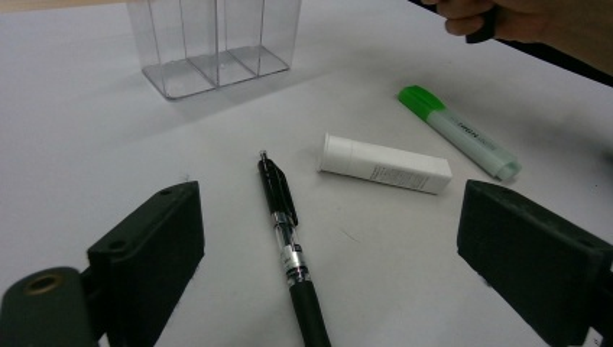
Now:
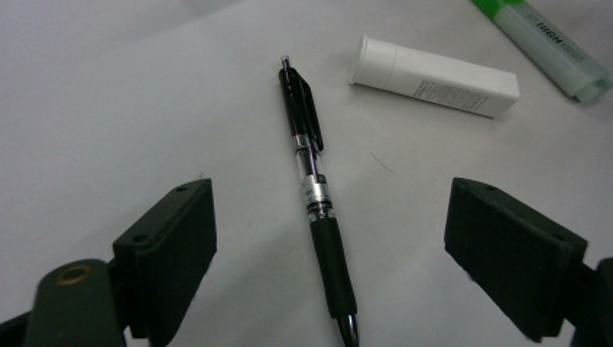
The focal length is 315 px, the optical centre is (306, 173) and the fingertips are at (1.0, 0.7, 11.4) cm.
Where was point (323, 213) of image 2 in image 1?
[301, 277]
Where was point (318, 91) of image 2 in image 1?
[291, 178]
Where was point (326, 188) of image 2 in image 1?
[302, 256]
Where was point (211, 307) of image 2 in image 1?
out of view
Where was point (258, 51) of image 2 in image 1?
[240, 147]
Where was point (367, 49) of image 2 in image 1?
[329, 143]
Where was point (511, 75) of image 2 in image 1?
[443, 160]
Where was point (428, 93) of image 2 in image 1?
[381, 176]
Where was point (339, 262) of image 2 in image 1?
[318, 322]
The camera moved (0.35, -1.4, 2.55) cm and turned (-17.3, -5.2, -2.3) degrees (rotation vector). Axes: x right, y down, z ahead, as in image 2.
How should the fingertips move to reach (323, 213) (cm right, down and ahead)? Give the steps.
In image 1: (301, 277)
Lens distortion: small
Without the rotation = (301, 277) rotated by (17.3, 5.2, 2.3) degrees = (327, 179)
Shift in y = 179 - 213 = -34 px
Pixels from centre = 179 - 173 = 6 px
Depth = (focal length × move down - pixels from centre × move ahead) / shift = (315 × (-1.4) - 6 × 2.55) / (-34) = (-441 - 15.3) / (-34) = -456.3 / (-34) = 13.4 cm
Right of the camera = (x - centre x) × depth / focal length = (323 - 306) × 13.4 / 315 = 0.7 cm
Down from the camera = (y - centre y) × depth / focal length = (213 - 173) × 13.4 / 315 = 1.7 cm
Offset = (right, down, depth) - fingertips = (0.7, 1.7, 13.4) - (1.0, 0.7, 11.4) = (-0.3, 1.0, 2.0) cm
Is that point where the fingertips would close? no
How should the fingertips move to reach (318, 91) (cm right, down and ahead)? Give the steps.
In image 1: (291, 178)
Lens distortion: small
Without the rotation = (291, 178) rotated by (17.3, 5.2, 2.3) degrees = (322, 80)
Shift in y = 80 - 91 = -11 px
Pixels from centre = 80 - 173 = -93 px
Depth = (focal length × move down - pixels from centre × move ahead) / shift = (315 × (-1.4) - (-93) × 2.55) / (-11) = (-441 - (-237.15)) / (-11) = -203.85 / (-11) = 18.5 cm
Right of the camera = (x - centre x) × depth / focal length = (318 - 306) × 18.5 / 315 = 0.7 cm
Down from the camera = (y - centre y) × depth / focal length = (91 - 173) × 18.5 / 315 = -4.8 cm
Offset = (right, down, depth) - fingertips = (0.7, -4.8, 18.5) - (1.0, 0.7, 11.4) = (-0.3, -5.5, 7.1) cm
Is that point where the fingertips would close? no
